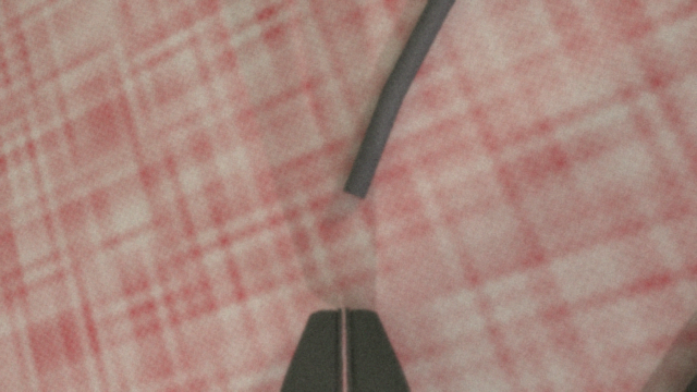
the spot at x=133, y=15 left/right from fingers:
Left 6cm.
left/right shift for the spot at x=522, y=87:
Right 4cm.
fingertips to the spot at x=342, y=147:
4cm.
